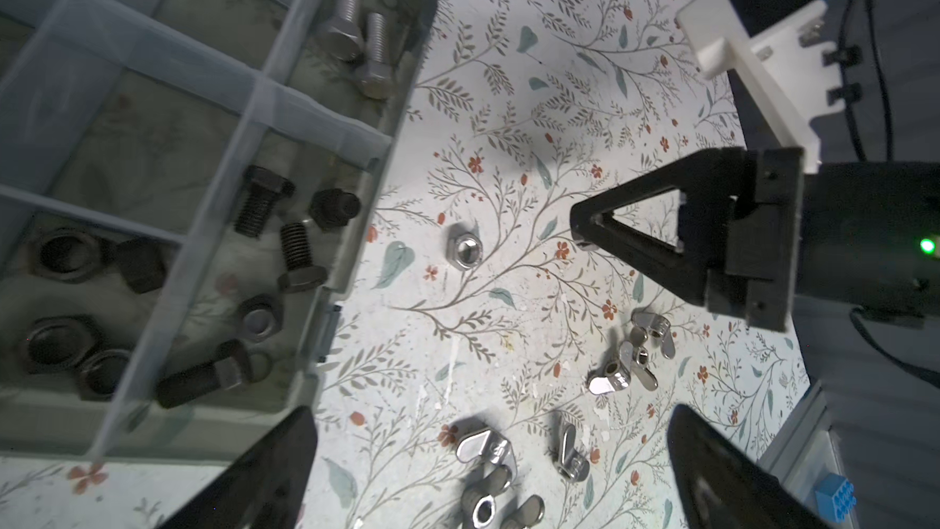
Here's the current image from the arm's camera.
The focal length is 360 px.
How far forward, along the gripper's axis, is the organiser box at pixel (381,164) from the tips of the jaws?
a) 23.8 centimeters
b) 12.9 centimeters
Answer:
b
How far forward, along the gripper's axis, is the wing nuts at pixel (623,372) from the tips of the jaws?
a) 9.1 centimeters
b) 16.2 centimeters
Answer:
b
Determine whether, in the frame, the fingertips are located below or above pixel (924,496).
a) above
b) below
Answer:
a
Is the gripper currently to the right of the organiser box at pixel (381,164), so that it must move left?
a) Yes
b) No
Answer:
a
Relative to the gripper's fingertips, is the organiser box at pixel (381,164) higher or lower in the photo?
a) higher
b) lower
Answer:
a
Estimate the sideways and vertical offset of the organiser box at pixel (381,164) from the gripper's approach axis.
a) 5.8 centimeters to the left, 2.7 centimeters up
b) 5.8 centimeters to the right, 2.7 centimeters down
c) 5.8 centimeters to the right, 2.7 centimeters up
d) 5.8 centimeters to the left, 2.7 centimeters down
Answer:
a
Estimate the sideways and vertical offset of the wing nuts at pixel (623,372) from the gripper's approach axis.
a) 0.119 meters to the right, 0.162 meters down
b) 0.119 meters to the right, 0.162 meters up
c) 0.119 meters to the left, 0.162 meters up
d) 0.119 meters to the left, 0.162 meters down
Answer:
a
